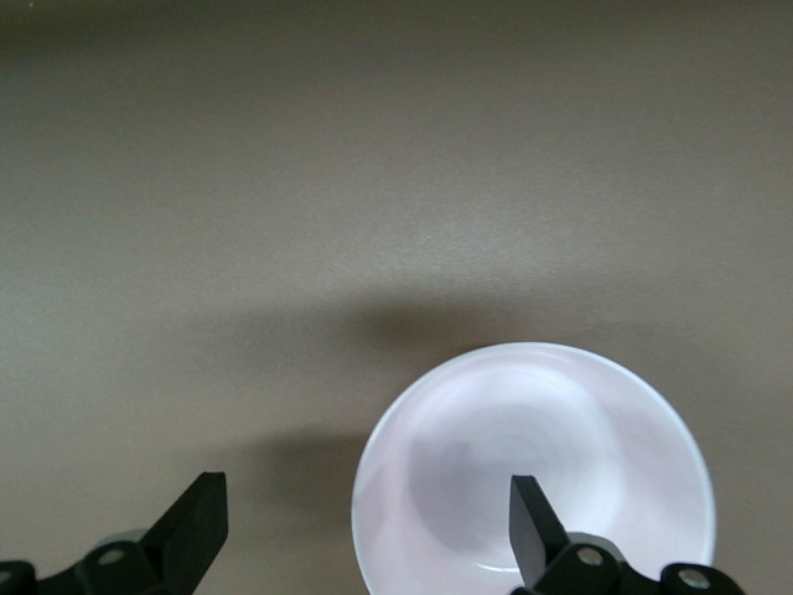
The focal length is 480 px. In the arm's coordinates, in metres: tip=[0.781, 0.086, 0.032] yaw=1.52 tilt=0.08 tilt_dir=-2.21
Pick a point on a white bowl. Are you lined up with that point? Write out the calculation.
White bowl: pixel (558, 414)
Spot straight below the gripper: (377, 461)
Error right in the image ~ 0.072 m
Error up in the image ~ 0.014 m
Image right, in the arm's axes = (cos(yaw), sin(yaw)) = (cos(1.52), sin(1.52)) = (0.051, 0.999)
Image up, in the arm's axes = (-sin(yaw), cos(yaw)) = (-0.999, 0.051)
Move = error right * image right + error up * image up = 0.072 * (0.051, 0.999) + 0.014 * (-0.999, 0.051) = (-0.010, 0.073) m
Goal = tip + move = (0.781, 0.086) + (-0.010, 0.073) = (0.771, 0.159) m
Length of the move = sqrt((-0.010)**2 + 0.073**2) = 0.074 m
Lined up (within 0.02 m)? 0.074 >= 0.02, so no
